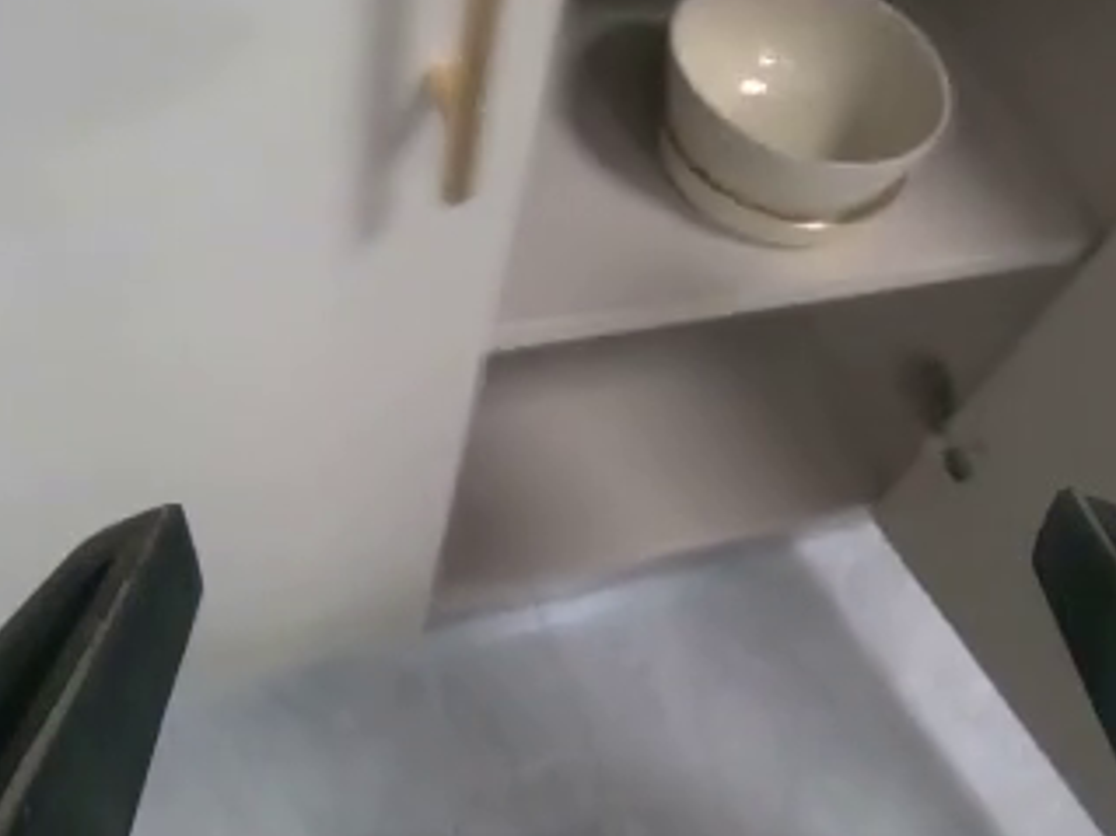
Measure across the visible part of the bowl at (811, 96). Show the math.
Real size ≈ 15.2 cm
Opposite edges: (670, 91), (954, 102)
Apparent size = sqrt((954 - 670)^2 + (102 - 91)^2) = 284 px
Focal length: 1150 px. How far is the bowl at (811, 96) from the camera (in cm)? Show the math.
Distance = focal length * real size / apparent size = 1150 * 15.2 / 284 = 61.5 cm
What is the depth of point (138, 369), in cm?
45.5
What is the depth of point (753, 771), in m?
0.923
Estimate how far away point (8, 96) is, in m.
0.327
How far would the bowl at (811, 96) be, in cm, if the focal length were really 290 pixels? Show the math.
Distance = focal length * real size / apparent size = 290 * 15.2 / 284 = 15.5 cm
